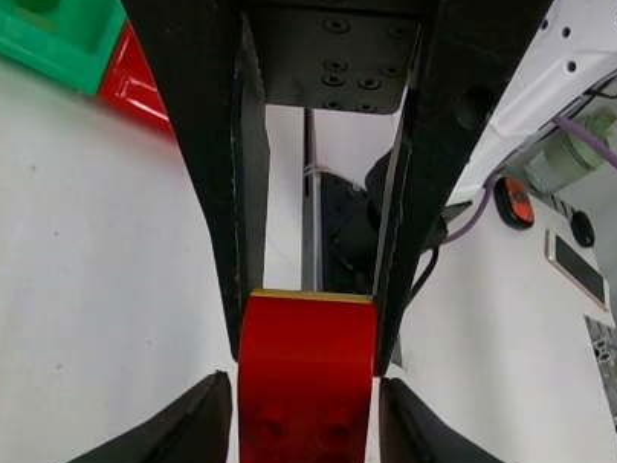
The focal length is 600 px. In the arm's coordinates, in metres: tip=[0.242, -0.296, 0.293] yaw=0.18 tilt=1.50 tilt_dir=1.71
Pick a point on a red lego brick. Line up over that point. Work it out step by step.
Red lego brick: at (306, 344)
Going straight down, the gripper lands at: (302, 388)
Offset right in the picture ≈ -0.009 m
Offset up in the picture ≈ 0.003 m
Picture right, in the arm's axes = (cos(yaw), sin(yaw)) = (cos(0.18), sin(0.18)) = (0.984, 0.179)
Picture up, in the arm's axes = (-sin(yaw), cos(yaw)) = (-0.179, 0.984)
Move = offset right × picture right + offset up × picture up = -0.009 × (0.984, 0.179) + 0.003 × (-0.179, 0.984) = (-0.009, 0.001) m
New position = tip + move = (0.242, -0.296) + (-0.009, 0.001) = (0.233, -0.295) m
Distance to move = √((-0.009)² + 0.001²) = 0.009 m
Already lined up (within 0.02 m)? 0.009 < 0.02, so yes
